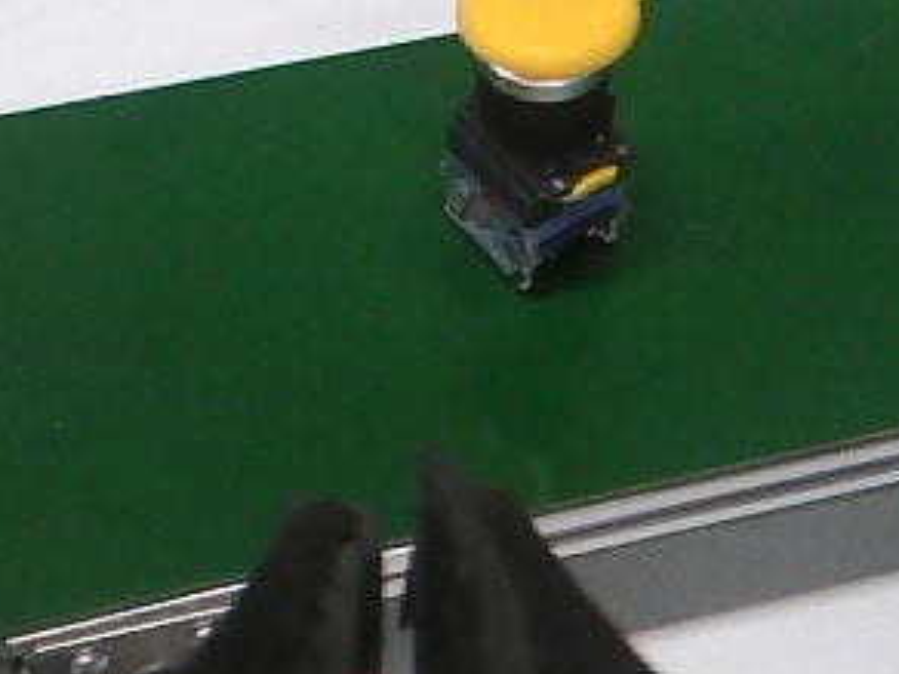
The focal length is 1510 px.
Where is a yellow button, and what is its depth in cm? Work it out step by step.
Pixel: (546, 10)
Edge pixels: (460, 12), (638, 12)
Size in pixels = 638 − 460 = 178 px
True size ≈ 3.6 cm
Distance from the camera = focal length × true size / size in pixels = 1510 × 3.6 / 178 = 30.5 cm
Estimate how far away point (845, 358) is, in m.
0.347
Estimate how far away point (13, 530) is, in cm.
32.3
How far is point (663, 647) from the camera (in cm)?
37.5
